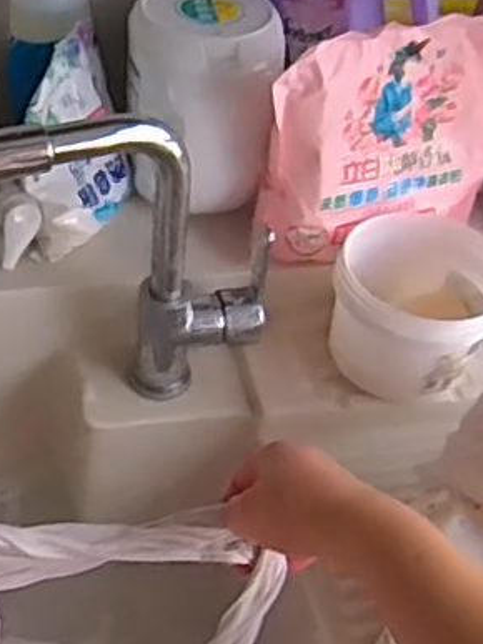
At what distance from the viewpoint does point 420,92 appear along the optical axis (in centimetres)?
73.1

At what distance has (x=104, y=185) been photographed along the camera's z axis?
2.533 feet

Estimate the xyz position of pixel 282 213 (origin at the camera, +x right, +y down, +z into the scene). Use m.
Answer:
(0.030, -0.084, 0.742)

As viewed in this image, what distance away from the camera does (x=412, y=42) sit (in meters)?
0.699

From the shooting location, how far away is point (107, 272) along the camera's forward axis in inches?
30.12

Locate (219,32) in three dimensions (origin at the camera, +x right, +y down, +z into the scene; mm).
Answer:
(-19, -220, 721)

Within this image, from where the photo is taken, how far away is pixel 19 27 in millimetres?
765

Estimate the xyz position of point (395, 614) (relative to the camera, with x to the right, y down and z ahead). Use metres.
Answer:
(0.070, 0.136, 0.443)

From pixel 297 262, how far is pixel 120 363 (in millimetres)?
167

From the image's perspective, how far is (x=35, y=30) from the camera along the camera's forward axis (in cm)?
76.6

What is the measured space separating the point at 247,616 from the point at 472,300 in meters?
0.327

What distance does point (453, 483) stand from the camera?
2.053 ft

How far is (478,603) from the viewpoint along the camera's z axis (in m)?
0.432

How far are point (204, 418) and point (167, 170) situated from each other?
223mm

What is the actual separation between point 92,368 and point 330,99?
277 mm

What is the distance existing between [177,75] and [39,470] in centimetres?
34.8

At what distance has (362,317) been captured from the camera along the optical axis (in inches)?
27.83

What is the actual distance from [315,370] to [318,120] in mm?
199
